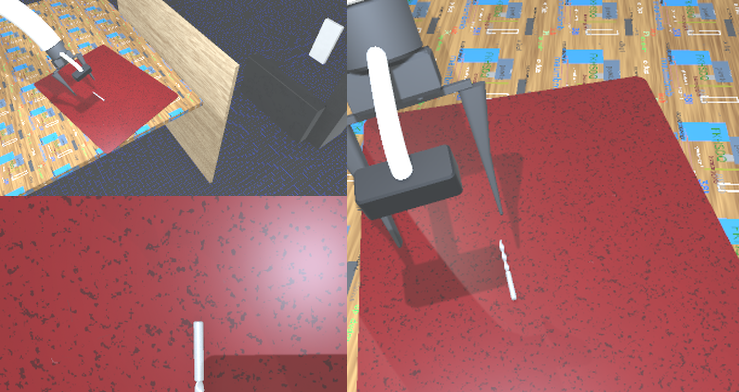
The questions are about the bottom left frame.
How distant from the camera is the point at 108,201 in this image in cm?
22.5

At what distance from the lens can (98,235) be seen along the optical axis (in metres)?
0.227

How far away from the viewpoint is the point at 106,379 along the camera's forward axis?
22.2 cm

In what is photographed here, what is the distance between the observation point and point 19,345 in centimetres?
24.3

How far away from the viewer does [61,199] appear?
236mm

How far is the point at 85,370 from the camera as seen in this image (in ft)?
0.746
